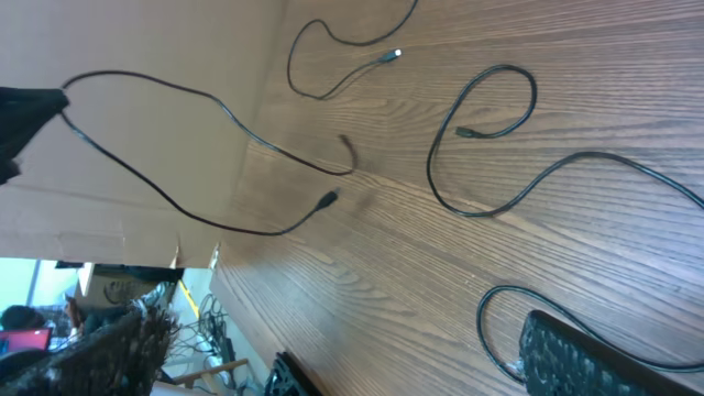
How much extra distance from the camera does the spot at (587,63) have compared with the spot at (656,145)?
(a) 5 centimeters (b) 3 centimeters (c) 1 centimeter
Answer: (a)
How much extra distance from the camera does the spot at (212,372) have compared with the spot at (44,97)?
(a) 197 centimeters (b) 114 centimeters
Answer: (a)
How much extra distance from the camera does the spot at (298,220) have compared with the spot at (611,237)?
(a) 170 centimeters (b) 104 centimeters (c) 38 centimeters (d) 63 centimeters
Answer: (c)
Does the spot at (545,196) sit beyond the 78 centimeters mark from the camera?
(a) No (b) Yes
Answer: (a)
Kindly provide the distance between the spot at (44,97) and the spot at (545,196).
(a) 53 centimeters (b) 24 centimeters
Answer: (a)
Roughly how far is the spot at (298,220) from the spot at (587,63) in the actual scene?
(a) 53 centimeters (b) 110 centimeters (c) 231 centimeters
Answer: (a)
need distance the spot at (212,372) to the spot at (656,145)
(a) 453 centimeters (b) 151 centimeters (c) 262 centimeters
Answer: (c)
